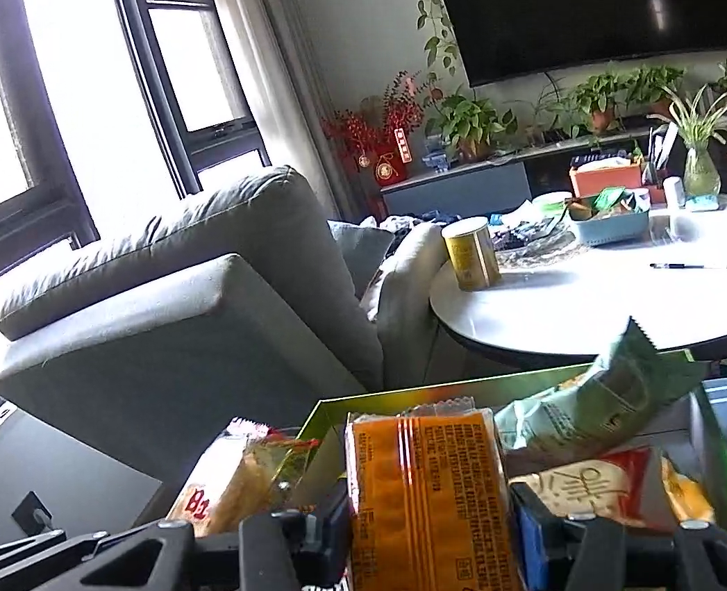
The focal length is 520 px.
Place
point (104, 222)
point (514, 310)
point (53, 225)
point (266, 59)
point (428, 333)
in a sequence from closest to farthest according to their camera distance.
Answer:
point (514, 310)
point (428, 333)
point (53, 225)
point (104, 222)
point (266, 59)

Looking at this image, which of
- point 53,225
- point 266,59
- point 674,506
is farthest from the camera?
point 266,59

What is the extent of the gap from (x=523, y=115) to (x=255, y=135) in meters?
1.256

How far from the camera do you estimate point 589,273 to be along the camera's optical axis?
831 millimetres

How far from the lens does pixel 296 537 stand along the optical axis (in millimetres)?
94

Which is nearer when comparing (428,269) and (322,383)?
(322,383)

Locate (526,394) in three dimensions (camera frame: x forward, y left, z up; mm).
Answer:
(334, -111, -67)

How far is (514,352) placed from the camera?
69.3 cm

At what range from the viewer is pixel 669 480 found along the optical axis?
205 mm

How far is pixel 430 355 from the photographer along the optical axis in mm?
901

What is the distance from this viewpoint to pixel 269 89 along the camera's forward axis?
215.8 centimetres

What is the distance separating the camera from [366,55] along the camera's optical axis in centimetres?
235.5

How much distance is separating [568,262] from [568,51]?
5.568ft

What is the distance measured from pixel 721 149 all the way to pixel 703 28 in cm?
63.1

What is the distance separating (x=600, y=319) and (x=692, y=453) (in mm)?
426

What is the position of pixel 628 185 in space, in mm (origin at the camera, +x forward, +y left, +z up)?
(1072, -601, 273)

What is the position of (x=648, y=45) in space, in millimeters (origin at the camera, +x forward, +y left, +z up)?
(1941, -1262, 1226)

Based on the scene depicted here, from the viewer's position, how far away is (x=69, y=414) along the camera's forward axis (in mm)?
713

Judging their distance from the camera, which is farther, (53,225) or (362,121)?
(362,121)

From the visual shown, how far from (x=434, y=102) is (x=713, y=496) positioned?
232.9cm

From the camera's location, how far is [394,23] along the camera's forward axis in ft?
7.388

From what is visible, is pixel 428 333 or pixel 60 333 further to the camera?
pixel 428 333

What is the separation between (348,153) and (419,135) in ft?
1.135
